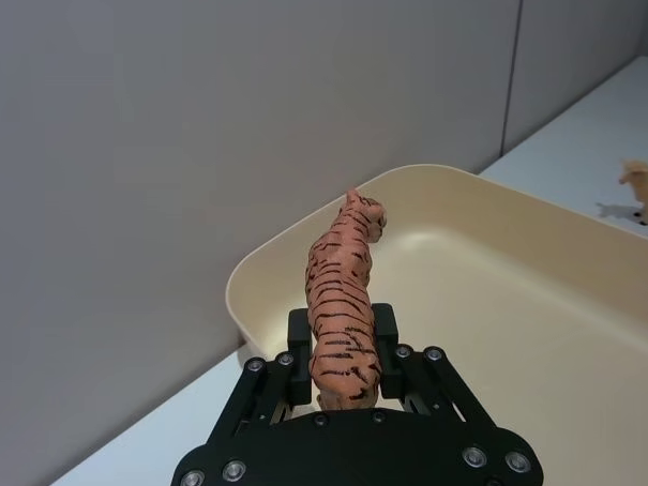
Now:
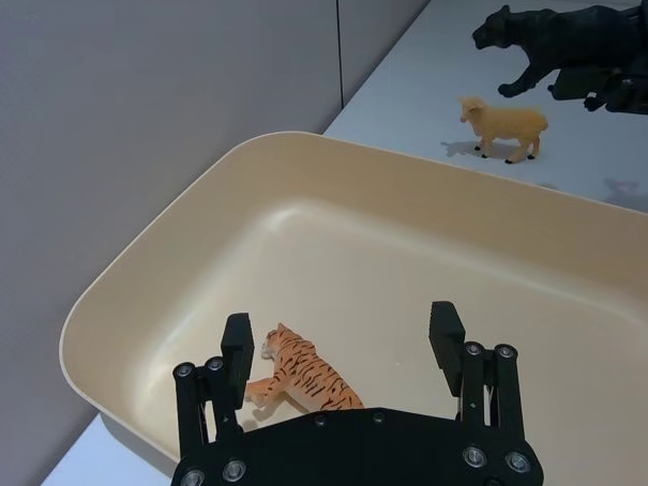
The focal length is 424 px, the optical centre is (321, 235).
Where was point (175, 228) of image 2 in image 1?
[327, 224]
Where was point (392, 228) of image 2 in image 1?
[520, 270]
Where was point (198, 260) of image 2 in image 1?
hidden
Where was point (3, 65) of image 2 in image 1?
[249, 84]
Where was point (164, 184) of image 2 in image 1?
[327, 188]
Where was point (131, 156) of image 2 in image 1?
[309, 160]
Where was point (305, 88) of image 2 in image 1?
[465, 133]
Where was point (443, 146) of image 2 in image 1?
[598, 206]
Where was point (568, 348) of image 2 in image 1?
out of view
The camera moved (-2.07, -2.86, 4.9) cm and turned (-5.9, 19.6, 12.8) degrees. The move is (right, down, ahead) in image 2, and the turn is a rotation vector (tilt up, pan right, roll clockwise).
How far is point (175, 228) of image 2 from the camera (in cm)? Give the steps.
Match in image 1: (327, 224)
Lens distortion: small
With the camera's turn undone = (327, 224) rotated by (5.9, -19.6, -12.8) degrees = (169, 194)
Parallax in y = 194 - 228 = -34 px
Pixels from centre = 194 - 235 = -41 px
Depth = (focal length * move down - pixels from centre * move ahead) / parallax = (424 * (-2.86) - (-41) * 4.9) / (-34) = (-1212.64 - (-200.9)) / (-34) = -1011.74 / (-34) = 29.8 cm
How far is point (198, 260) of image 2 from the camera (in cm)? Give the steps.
Match in image 1: hidden, so can't triangulate
Depth by eye ~ 32.5 cm
